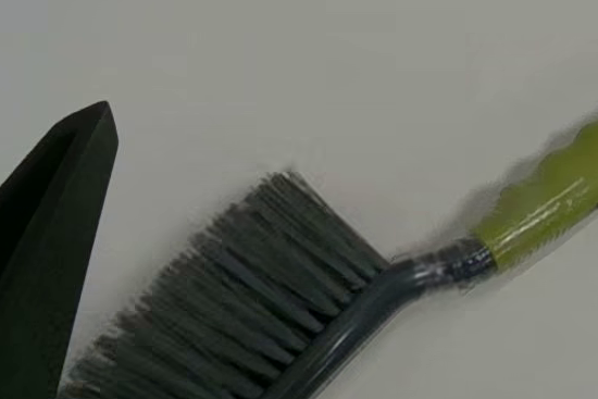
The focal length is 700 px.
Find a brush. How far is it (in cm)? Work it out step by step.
Position in the image: (261, 310)
Edges: (285, 172), (393, 315)
Apparent size = √((393 - 285)² + (315 - 172)²) = 179 px
True size ≈ 7.1 cm
Distance from the camera = focal length × true size / apparent size = 700 × 7.1 / 179 = 27.8 cm
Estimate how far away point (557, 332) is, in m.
0.291
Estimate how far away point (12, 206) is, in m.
0.094
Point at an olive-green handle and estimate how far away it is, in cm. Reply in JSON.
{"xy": [580, 174], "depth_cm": 28.2}
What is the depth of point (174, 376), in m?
0.247
